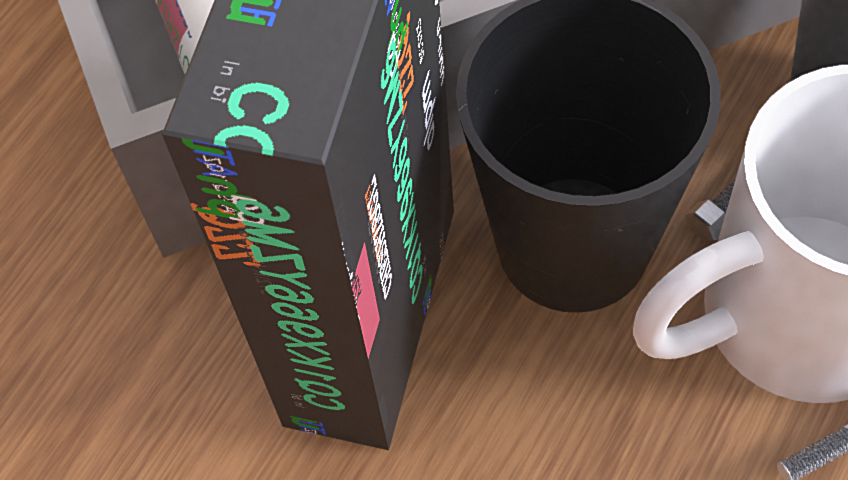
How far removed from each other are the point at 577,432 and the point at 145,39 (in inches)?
8.95

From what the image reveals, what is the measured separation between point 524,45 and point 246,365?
14.5 centimetres

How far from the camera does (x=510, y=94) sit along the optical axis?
1.475 ft

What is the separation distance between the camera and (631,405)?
0.464m

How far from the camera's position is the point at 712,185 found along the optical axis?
0.502 meters

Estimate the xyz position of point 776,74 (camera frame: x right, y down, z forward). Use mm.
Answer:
(132, -62, 522)

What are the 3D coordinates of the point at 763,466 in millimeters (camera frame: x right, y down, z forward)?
(110, 73, 452)

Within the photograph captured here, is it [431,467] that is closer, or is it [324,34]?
[324,34]

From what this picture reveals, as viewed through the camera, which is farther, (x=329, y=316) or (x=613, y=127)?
(x=613, y=127)

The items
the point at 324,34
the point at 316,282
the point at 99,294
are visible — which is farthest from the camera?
the point at 99,294

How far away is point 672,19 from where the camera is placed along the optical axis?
16.46 inches

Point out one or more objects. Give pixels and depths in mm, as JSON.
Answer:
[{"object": "box", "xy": [322, 194], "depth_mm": 310}, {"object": "mug", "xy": [780, 277], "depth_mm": 402}]

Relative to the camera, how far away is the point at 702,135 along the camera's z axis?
15.70 inches

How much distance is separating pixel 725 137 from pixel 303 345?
0.197 m

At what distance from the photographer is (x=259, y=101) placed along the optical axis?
30.5cm

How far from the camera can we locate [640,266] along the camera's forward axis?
1.506 ft

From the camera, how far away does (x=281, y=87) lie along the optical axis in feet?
1.006

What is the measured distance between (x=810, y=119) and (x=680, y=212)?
0.077m
